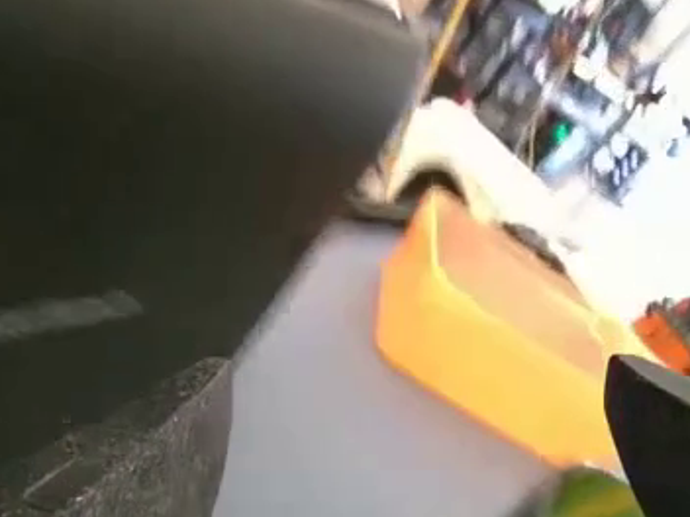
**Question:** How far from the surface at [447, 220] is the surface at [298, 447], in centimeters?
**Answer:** I'd say 21.8 cm.

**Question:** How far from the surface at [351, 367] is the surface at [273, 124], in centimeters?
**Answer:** I'd say 24.8 cm.

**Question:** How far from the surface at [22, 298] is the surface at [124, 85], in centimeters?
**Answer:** I'd say 5.5 cm.

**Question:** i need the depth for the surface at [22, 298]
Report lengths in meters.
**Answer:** Maybe 0.139 m.

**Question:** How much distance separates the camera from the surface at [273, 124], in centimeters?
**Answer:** Roughly 15.6 cm from the viewpoint.

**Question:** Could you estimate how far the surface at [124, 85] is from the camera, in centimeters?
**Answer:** 11.8 cm.

